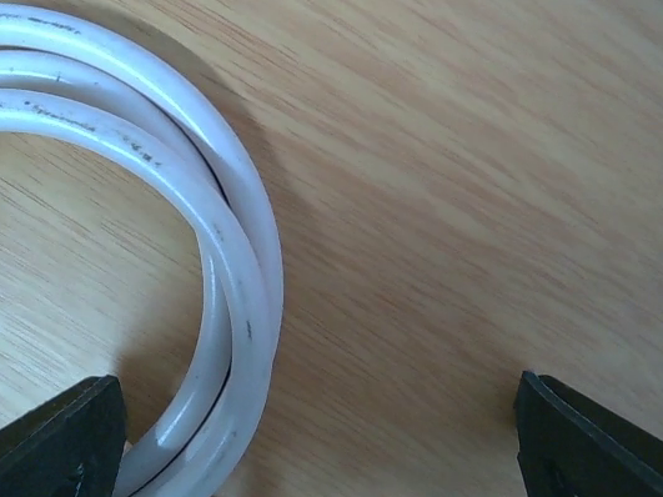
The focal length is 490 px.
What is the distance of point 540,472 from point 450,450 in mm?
19

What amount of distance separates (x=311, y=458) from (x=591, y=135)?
3.32 inches

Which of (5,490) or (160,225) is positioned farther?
(160,225)

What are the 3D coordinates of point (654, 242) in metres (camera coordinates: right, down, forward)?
(0.063, -0.001, 0.097)

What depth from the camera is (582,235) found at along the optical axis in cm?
9.7

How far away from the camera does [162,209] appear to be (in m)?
0.094

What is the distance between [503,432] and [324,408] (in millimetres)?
37

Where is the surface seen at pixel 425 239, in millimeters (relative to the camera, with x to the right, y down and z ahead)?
(18, -2, 96)

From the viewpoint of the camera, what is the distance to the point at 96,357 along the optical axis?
0.321 ft

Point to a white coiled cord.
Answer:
[231, 257]

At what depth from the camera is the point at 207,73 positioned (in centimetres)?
9.1

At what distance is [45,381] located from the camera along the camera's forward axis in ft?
0.322

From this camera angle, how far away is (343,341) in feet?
0.323

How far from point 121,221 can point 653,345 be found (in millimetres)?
108

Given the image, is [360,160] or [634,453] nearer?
[634,453]

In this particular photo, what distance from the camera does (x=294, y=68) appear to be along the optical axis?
0.300 ft

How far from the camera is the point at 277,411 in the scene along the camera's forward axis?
0.328ft
